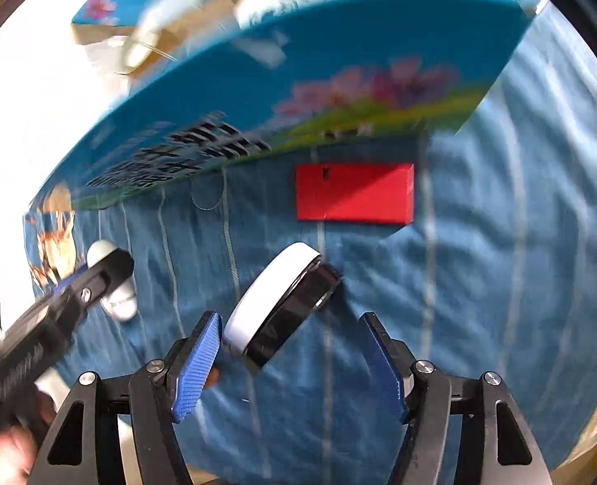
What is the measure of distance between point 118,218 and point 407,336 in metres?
0.325

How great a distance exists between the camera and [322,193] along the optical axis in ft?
0.546

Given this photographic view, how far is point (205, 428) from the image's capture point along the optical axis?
0.250 meters

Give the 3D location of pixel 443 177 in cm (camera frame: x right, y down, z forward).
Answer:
(9.5, -4.3, 14.2)

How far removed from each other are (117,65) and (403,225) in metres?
0.359

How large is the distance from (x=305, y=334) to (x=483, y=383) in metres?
0.143

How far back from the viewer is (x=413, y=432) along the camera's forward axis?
47 millimetres

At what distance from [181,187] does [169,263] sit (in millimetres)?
77

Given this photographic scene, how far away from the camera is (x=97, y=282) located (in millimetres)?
101

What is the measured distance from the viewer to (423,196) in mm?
149

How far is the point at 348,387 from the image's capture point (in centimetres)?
18.1

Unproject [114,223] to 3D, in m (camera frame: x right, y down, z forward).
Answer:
(-0.228, -0.026, 0.252)

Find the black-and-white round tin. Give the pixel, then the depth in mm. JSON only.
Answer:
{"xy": [283, 304], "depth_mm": 109}

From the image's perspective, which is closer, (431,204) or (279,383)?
(431,204)

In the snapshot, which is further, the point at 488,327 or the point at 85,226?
the point at 85,226

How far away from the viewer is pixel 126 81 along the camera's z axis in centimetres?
20.5

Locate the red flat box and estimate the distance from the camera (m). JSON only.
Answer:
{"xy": [354, 194], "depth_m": 0.160}

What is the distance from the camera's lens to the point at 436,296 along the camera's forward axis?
0.501 feet
